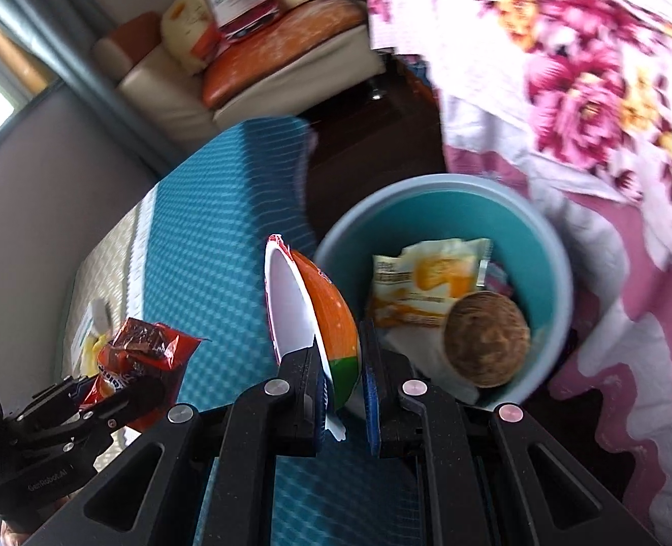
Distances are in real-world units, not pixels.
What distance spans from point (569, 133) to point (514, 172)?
0.221 meters

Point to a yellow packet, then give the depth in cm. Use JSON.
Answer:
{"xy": [426, 284], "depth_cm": 32.8}

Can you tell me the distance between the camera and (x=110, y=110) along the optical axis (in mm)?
748

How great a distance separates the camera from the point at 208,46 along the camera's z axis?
97.8 cm

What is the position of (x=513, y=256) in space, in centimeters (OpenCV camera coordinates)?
(18.8, -1.5, 29.3)

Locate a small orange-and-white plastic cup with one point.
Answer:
[314,319]

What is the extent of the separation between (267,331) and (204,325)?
3.04 inches

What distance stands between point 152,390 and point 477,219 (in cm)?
31.0

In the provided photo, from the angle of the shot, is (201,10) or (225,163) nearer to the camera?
(225,163)

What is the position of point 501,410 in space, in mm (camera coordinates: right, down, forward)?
(43, 37, 69)

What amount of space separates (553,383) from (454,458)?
1.332 ft

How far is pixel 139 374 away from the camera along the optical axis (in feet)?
0.429

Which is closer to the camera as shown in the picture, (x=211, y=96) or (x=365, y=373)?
(x=365, y=373)

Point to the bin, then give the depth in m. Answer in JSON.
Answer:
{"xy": [548, 248], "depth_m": 0.211}

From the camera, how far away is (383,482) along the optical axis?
0.219 metres

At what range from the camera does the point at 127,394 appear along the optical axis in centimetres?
12.4

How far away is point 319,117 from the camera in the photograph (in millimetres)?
1188

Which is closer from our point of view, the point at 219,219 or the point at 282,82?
the point at 219,219

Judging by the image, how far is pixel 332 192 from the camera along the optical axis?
1.021m

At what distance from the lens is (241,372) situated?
223 mm
